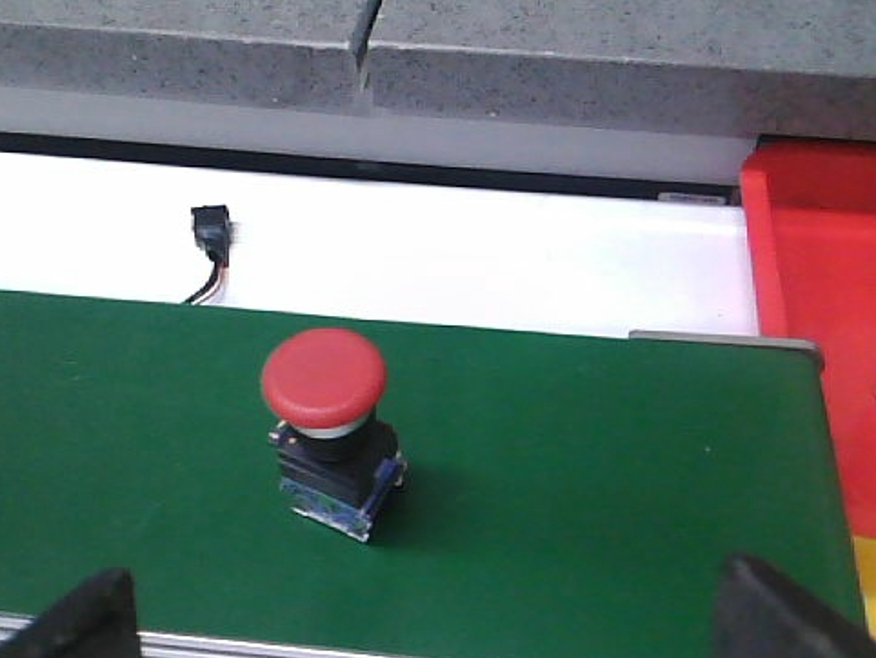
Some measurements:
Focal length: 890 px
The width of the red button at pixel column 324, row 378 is 35 mm.
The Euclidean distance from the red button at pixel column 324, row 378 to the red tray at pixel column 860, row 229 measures 385 mm.
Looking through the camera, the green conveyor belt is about 349 mm away.
